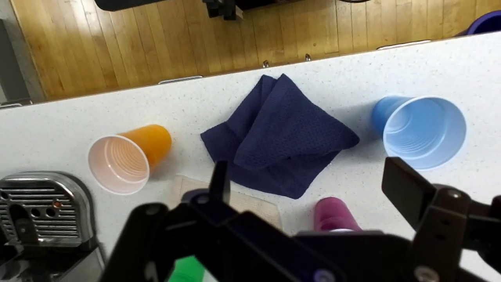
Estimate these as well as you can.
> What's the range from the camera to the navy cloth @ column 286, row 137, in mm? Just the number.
418
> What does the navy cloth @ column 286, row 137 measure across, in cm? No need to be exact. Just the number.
18
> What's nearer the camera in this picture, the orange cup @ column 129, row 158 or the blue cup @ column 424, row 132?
blue cup
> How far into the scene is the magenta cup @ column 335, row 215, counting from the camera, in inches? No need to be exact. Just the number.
17
